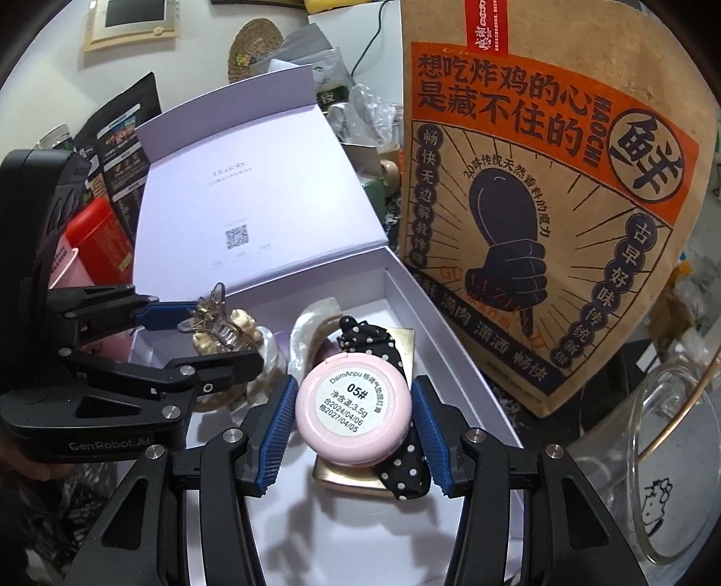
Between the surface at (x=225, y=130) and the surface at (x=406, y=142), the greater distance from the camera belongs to the surface at (x=225, y=130).
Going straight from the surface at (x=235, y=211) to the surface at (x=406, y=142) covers 0.151 metres.
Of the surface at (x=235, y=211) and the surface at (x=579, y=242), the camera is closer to the surface at (x=579, y=242).
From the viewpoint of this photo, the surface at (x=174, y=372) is 0.096 metres away.
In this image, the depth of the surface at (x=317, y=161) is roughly 0.229 metres.
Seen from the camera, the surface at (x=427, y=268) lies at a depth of 0.182 metres.
